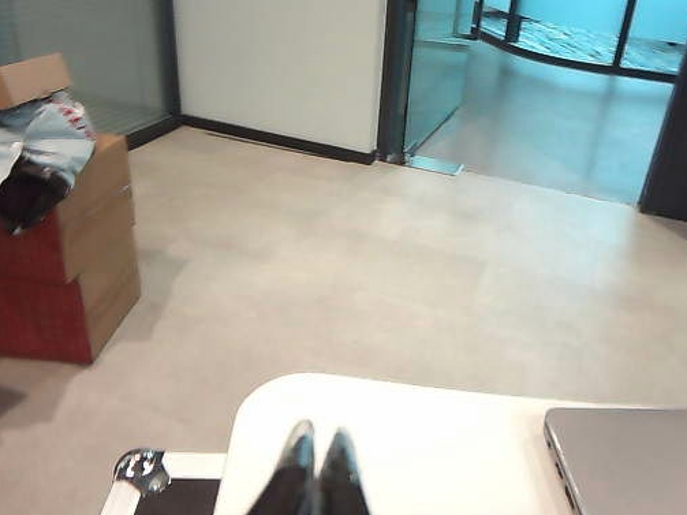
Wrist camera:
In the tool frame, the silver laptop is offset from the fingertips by 6.5 inches to the right, 9.4 inches down and 7.3 inches forward.
